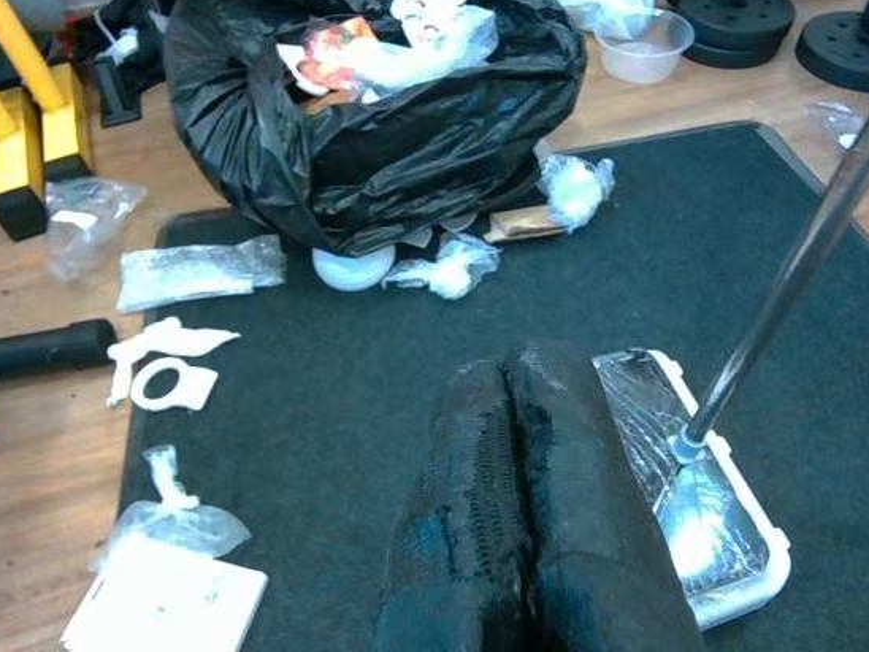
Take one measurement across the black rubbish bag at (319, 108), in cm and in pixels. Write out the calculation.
Real size ≈ 47.8 cm
Edges: (176, 126), (581, 77)
Size in pixels = √((581 − 176)² + (126 − 77)²) = 408 px
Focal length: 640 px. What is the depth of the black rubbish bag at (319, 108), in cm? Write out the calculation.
Depth = focal length × real size / size in pixels = 640 × 47.8 / 408 = 75.0 cm
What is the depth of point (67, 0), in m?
1.177
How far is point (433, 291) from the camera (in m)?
0.786
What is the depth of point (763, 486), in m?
0.642
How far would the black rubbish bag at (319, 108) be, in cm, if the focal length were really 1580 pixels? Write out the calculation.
Depth = focal length × real size / size in pixels = 1580 × 47.8 / 408 = 185.1 cm
